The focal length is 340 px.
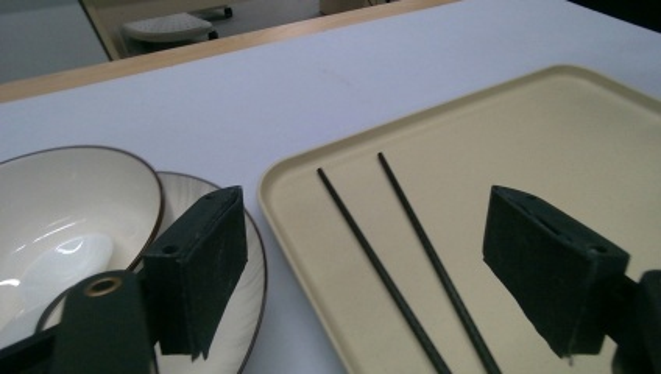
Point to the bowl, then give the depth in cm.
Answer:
(63, 225), 18.9 cm

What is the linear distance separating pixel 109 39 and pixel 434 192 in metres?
1.345

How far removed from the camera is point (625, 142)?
0.961 ft

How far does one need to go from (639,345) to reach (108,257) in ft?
0.718

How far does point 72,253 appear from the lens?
0.614 feet

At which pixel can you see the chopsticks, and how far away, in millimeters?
(382, 268), 208 millimeters

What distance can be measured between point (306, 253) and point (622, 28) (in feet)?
1.774

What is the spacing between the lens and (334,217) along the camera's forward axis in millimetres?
237

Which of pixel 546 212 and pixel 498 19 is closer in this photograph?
pixel 546 212

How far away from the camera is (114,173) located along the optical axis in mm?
185

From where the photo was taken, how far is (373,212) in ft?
0.788

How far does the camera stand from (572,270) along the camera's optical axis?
68 mm

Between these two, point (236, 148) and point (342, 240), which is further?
point (236, 148)

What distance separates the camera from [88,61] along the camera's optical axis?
45.58 inches

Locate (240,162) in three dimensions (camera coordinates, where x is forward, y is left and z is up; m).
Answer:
(0.278, 0.074, 0.020)

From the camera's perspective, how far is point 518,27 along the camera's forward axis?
0.464 m

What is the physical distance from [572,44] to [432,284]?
1.344 feet

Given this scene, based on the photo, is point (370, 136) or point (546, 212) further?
point (370, 136)

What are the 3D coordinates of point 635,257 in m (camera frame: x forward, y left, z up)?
(0.215, -0.195, -0.045)
